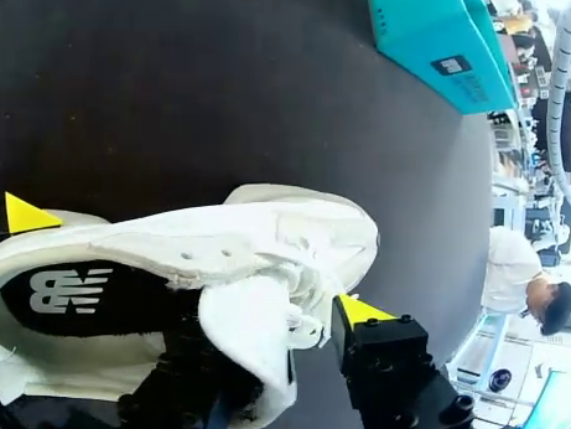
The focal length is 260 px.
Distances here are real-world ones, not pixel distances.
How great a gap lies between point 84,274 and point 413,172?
380mm

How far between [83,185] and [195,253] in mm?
112

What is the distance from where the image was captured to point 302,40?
0.714ft

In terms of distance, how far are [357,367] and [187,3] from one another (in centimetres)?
26.0

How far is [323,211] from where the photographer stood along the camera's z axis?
164mm

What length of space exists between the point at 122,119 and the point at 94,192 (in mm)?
52

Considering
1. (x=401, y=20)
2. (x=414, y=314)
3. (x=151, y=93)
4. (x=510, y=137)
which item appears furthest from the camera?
(x=510, y=137)

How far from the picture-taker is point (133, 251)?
3.17 inches

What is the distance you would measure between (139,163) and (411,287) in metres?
0.384

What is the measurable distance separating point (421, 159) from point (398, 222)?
0.115m

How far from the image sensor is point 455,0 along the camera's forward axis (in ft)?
0.551

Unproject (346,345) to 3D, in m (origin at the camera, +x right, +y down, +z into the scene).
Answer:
(0.022, 0.049, 0.087)

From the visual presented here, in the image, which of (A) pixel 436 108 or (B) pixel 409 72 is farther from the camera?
(A) pixel 436 108

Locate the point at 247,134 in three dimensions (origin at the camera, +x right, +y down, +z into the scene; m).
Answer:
(-0.031, -0.062, 0.197)

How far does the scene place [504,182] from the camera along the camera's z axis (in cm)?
206.4

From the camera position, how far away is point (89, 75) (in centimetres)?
12.3

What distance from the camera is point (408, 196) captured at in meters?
0.331

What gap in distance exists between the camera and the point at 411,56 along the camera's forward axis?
0.283 meters

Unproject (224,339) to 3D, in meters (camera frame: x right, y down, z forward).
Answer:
(-0.020, 0.040, 0.075)

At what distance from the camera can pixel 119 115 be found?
0.465 ft

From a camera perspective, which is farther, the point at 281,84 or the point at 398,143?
the point at 398,143

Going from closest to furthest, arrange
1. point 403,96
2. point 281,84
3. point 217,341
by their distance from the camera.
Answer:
1. point 217,341
2. point 281,84
3. point 403,96

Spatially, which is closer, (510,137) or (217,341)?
(217,341)
